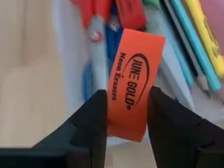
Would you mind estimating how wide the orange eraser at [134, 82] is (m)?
0.017 meters
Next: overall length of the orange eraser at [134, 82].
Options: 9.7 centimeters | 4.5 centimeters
4.5 centimeters
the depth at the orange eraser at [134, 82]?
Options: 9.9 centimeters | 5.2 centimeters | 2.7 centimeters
9.9 centimeters
